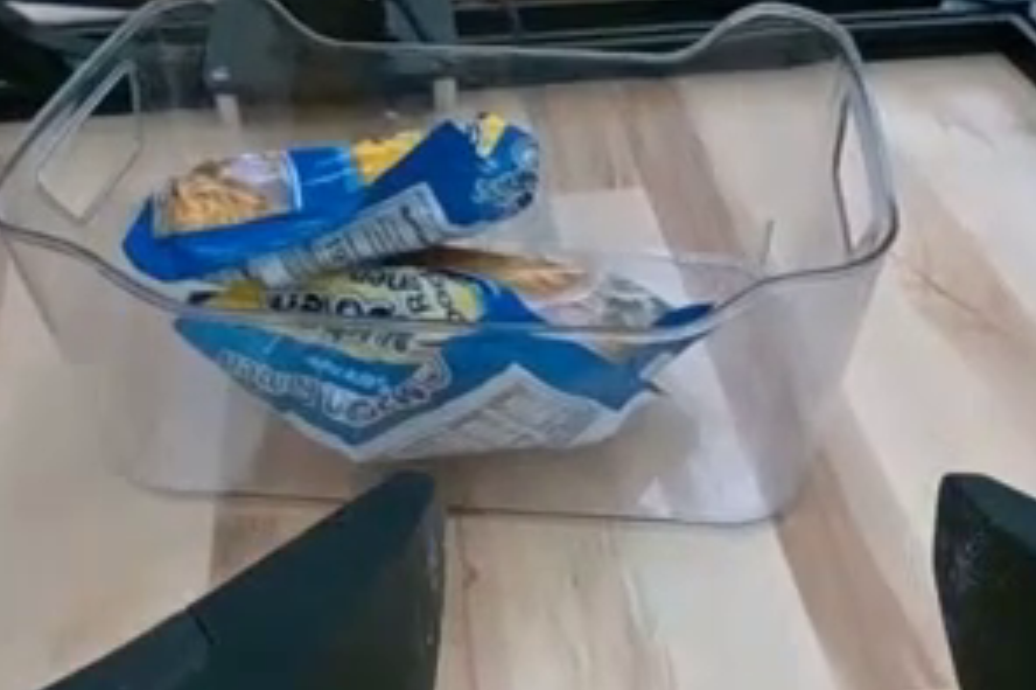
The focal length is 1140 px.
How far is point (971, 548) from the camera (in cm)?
9.7
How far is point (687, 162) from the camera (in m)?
0.564
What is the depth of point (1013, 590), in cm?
8.9
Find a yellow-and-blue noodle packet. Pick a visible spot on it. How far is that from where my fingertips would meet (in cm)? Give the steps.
Where the fingertips would meet: pixel (702, 516), depth ≈ 10.9 cm
Yellow-and-blue noodle packet: pixel (288, 215), depth ≈ 34.8 cm
Forward = object depth - fingertip depth = 34.8 - 10.9 = 23.9 cm
Right of the fingertips ≈ -10.3 cm
Down from the fingertips ≈ -5.1 cm
Straight-line distance = √(forward² + right² + down²) = √(23.9² + (-10.3)² + (-5.1)²) = 26.5 cm
